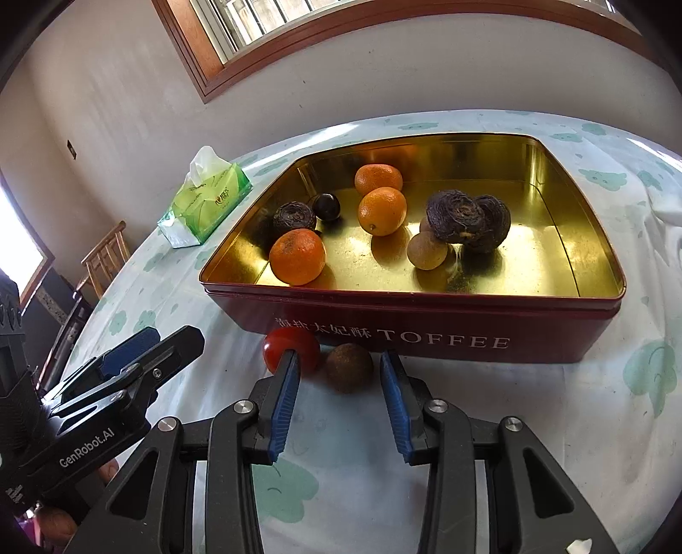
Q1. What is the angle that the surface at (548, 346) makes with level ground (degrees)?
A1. around 89°

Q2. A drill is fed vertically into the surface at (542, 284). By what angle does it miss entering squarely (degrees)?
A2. around 1°

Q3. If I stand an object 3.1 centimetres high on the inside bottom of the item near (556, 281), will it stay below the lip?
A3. yes

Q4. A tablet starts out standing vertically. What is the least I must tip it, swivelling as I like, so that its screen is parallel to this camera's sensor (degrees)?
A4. around 43°

